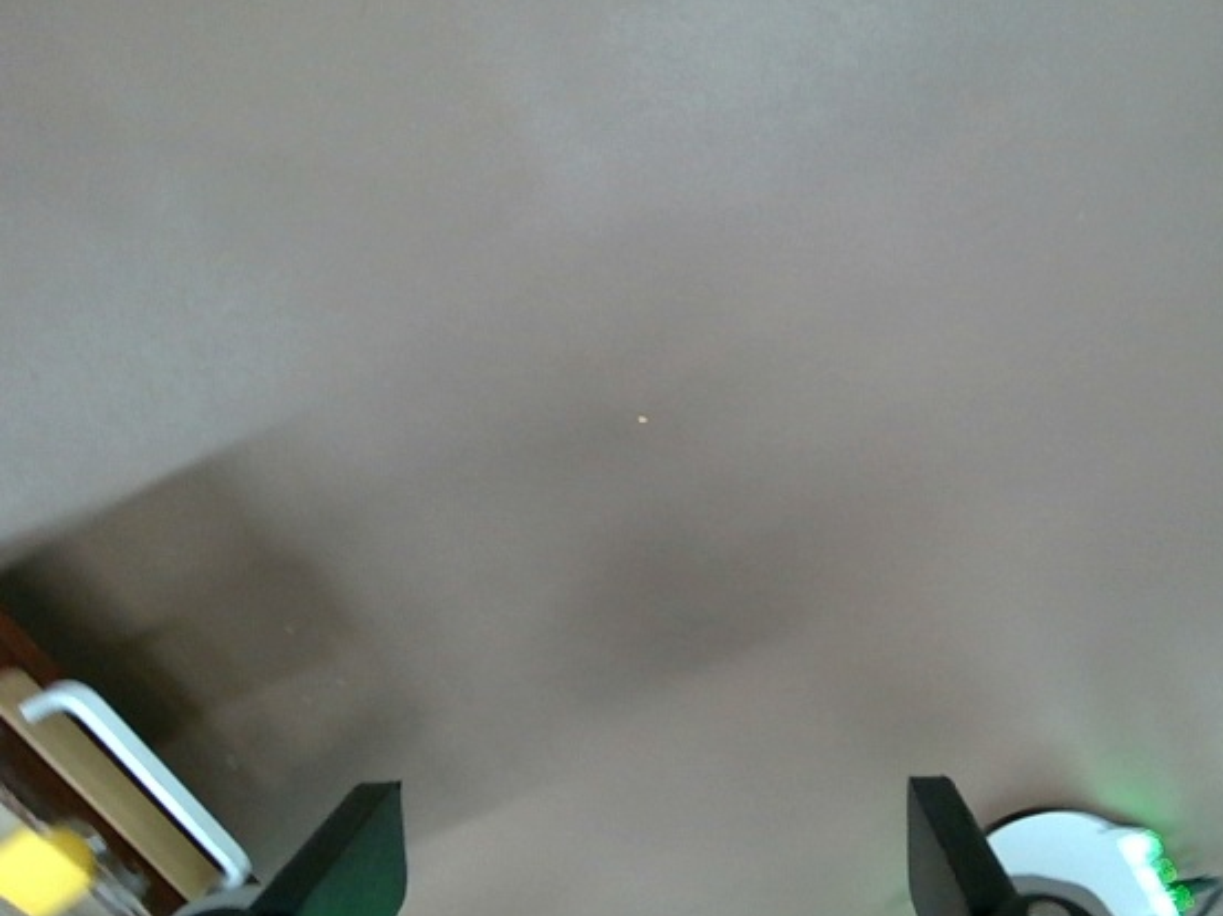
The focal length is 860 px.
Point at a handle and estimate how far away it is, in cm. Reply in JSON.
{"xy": [133, 764], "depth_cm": 49.9}
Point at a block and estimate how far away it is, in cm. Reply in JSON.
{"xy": [45, 872], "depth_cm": 49.2}
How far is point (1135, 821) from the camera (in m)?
0.726
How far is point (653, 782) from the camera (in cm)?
69.8
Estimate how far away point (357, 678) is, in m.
0.654
